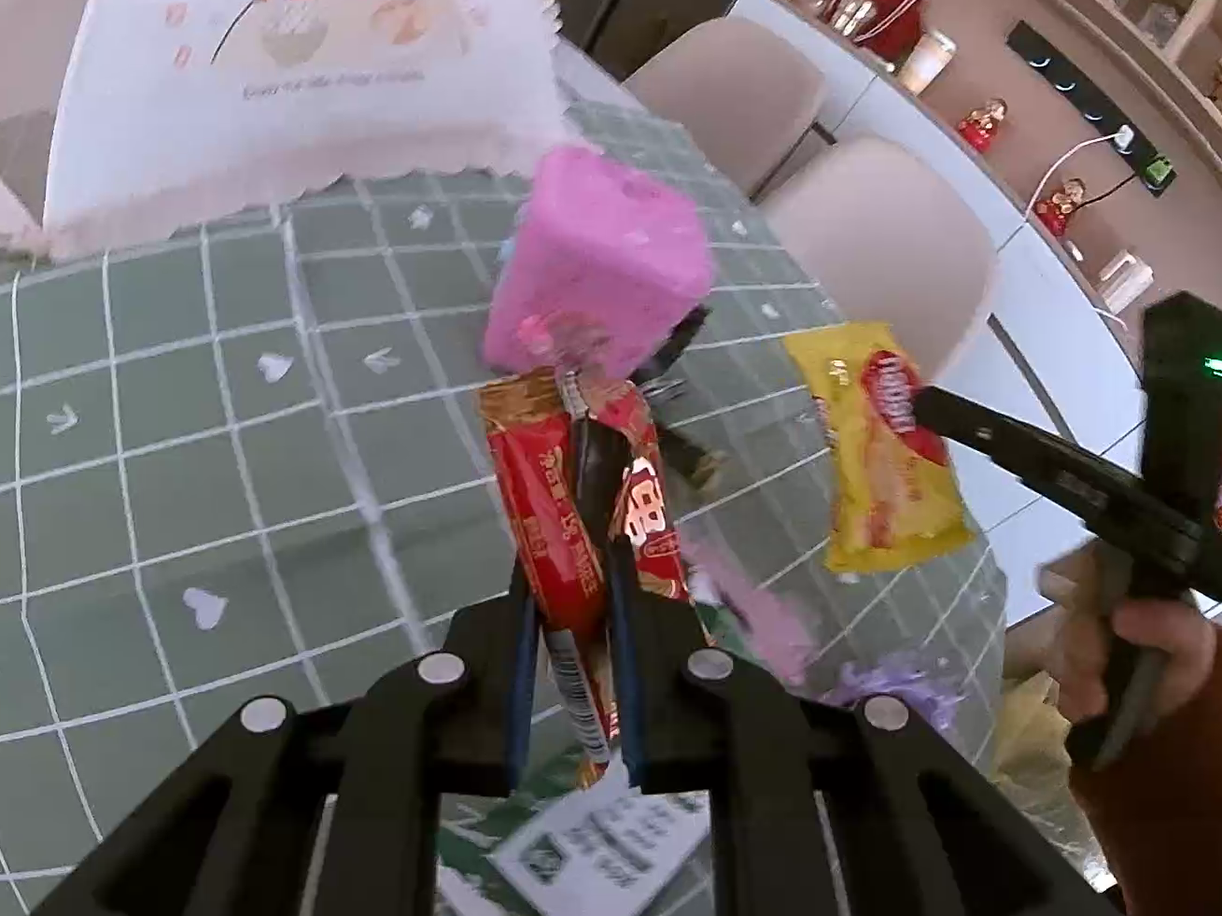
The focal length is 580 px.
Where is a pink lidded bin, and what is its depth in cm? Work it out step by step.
Pixel: (596, 284)
Endpoints: (507, 245), (697, 312)
Span in the image = sqrt((697 - 507)**2 + (312 - 245)**2) = 201 px
Real span ~ 8.3 cm
Depth = focal length * real span / span in the image = 580 * 8.3 / 201 = 24.0 cm
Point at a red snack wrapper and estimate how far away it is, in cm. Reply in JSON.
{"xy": [548, 516], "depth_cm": 9.8}
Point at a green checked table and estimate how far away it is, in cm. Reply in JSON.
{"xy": [108, 385], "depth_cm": 18.1}
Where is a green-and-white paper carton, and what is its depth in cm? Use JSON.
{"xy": [596, 863], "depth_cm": 14.0}
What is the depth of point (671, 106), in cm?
101.7
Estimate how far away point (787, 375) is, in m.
0.380
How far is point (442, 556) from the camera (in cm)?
21.2
